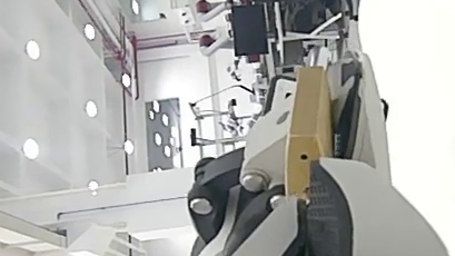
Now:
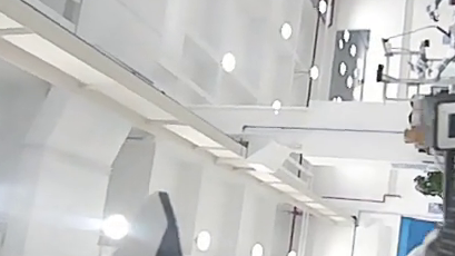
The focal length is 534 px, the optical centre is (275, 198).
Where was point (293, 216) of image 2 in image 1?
out of view
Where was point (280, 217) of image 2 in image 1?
out of view
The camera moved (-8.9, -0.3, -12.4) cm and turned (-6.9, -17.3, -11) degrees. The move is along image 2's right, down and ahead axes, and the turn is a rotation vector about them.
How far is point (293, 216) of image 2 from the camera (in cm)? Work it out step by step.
In image 1: out of view, so can't triangulate
Estimated depth ≈ 715.7 cm
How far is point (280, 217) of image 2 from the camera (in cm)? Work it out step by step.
In image 1: out of view, so can't triangulate
Estimated depth ≈ 718.1 cm
